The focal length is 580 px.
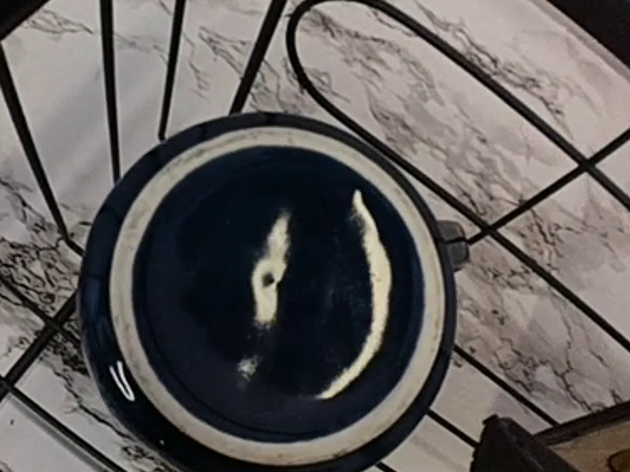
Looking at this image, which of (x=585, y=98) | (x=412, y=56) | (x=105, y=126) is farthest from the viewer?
(x=585, y=98)

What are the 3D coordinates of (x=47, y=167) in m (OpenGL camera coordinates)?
(-0.107, 0.027, -0.215)

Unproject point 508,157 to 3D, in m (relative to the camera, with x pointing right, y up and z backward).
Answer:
(0.099, 0.038, -0.282)

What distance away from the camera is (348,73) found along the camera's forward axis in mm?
269

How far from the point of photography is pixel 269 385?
110mm

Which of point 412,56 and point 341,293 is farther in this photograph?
point 412,56

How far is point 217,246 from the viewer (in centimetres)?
11.3

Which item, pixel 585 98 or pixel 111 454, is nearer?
pixel 111 454

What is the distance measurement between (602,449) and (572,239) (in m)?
0.12

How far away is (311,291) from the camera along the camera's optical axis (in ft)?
0.38

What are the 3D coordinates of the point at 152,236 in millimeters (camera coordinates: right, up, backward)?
(-31, 0, -109)

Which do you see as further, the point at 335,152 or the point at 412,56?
the point at 412,56

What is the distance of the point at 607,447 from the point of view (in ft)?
0.62

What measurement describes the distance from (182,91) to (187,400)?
0.556 feet

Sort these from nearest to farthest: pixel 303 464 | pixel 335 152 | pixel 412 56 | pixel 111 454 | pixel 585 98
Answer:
pixel 303 464 → pixel 335 152 → pixel 111 454 → pixel 412 56 → pixel 585 98

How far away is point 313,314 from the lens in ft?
0.38

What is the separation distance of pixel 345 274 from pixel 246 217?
0.02 metres

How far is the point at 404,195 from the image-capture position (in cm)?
12.8

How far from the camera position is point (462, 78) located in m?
0.29

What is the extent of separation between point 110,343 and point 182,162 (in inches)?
1.57

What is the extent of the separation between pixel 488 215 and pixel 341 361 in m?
0.17

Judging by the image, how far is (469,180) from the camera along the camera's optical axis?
0.27m

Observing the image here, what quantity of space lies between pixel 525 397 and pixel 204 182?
0.648ft
